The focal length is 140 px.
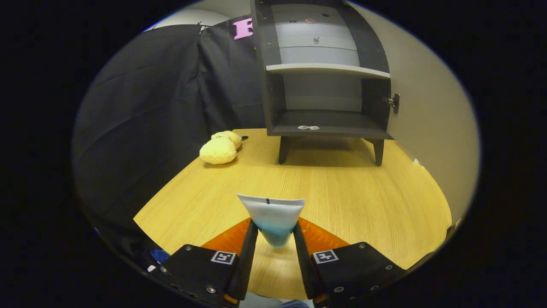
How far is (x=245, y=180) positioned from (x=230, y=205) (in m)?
0.108

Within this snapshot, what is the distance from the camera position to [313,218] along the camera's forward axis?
262 mm

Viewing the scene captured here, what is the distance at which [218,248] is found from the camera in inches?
3.11

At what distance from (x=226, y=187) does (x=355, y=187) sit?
0.357m

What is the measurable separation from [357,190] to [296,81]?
0.503 m

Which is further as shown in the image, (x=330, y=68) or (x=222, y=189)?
(x=222, y=189)

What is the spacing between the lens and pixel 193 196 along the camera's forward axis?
34.5 centimetres

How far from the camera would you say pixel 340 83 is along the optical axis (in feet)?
1.460

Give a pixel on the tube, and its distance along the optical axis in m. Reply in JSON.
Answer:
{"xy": [273, 217], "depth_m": 0.110}

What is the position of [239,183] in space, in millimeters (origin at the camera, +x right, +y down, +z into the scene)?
(-106, 80, 389)

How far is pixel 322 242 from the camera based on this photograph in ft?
0.291

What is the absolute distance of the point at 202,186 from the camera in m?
0.386

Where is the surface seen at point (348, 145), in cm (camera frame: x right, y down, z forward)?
(29.2, -6.5, 51.8)

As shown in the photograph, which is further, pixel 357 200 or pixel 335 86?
pixel 335 86

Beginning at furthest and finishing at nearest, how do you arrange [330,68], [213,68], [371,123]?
[213,68]
[371,123]
[330,68]

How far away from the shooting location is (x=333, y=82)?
1.486 ft

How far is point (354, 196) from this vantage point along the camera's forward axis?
29.6 cm

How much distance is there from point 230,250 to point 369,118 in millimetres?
565
